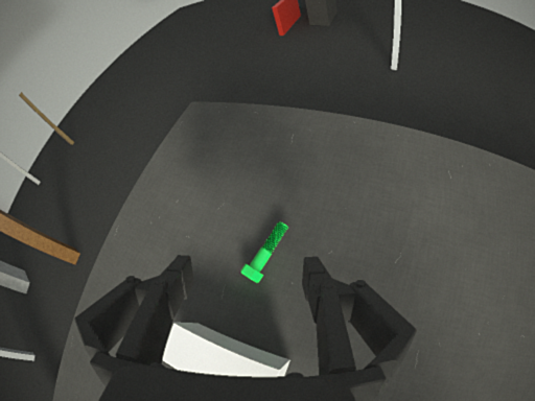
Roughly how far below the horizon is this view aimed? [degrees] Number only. 59
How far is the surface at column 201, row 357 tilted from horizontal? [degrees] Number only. 0
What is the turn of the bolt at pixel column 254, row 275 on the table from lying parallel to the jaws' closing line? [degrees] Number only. 56
